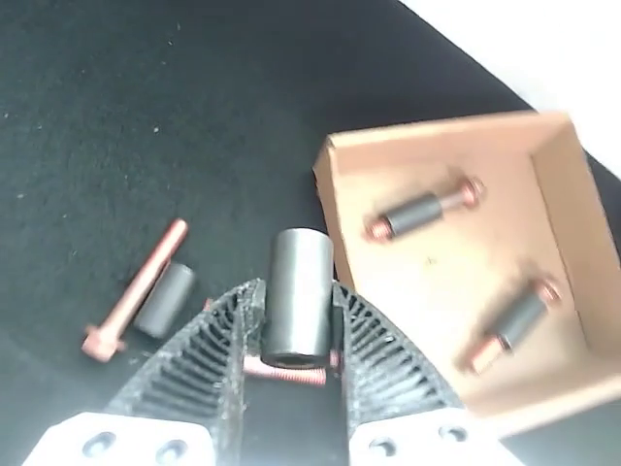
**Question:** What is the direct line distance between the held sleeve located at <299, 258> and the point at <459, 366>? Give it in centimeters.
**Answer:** 17.8 centimetres

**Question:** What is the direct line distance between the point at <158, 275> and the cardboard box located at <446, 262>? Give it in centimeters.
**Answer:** 17.1 centimetres

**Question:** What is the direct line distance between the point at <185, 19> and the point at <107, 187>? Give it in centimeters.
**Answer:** 11.8 centimetres

